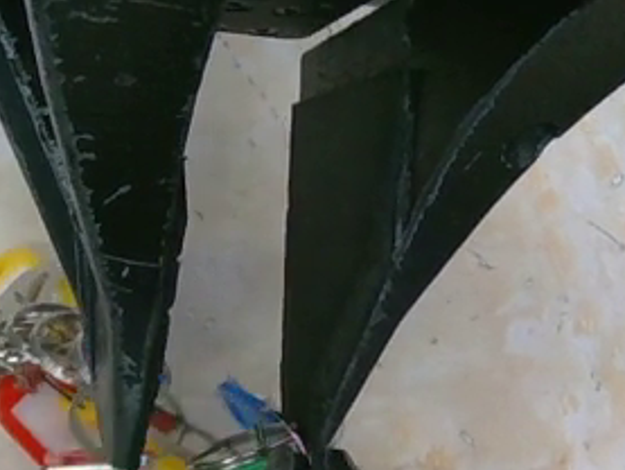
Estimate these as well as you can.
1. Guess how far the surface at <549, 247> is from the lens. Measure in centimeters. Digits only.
31.5
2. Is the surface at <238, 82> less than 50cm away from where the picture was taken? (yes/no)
Yes.
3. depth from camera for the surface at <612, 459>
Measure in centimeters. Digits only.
31.0
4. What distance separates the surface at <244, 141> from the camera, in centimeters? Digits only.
28.1
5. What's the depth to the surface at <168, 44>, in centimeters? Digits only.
9.7
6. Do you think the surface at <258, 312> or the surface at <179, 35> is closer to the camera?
surface at <179, 35>
